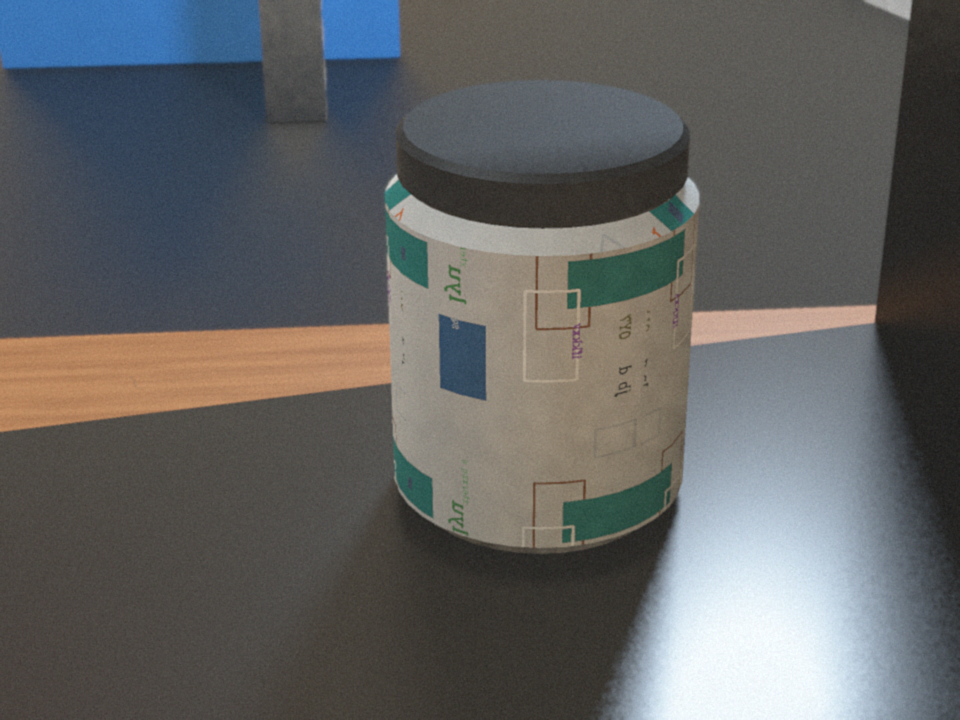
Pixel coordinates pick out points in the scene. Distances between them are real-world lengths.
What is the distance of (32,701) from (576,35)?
3.325 meters

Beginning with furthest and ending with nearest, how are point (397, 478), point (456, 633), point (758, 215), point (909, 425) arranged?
point (758, 215)
point (909, 425)
point (397, 478)
point (456, 633)

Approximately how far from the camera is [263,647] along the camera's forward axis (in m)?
0.428

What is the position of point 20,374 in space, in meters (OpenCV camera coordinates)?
(-0.165, 0.005, 0.594)

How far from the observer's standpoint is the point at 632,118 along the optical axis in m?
0.450

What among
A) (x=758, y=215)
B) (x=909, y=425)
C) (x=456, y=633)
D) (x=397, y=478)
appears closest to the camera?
(x=456, y=633)

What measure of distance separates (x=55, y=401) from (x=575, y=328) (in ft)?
0.751

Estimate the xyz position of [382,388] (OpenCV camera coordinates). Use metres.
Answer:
(-0.033, 0.010, 0.553)

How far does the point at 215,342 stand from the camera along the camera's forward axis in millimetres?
616

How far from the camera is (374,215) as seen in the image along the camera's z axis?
2.712m

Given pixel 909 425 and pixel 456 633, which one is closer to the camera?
pixel 456 633

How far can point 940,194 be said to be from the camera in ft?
1.770

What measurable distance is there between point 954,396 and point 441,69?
2.937 m

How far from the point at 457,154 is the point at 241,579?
5.18 inches

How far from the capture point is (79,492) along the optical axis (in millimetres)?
496

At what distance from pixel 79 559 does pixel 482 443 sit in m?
0.119

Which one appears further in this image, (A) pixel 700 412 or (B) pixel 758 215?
(B) pixel 758 215

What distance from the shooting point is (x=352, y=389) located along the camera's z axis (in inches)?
21.77

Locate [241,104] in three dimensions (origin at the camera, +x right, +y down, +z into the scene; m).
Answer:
(-0.464, -0.497, 3.217)

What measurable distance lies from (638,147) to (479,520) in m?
0.112

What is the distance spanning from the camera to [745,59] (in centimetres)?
346.0

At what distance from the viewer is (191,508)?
1.601 ft
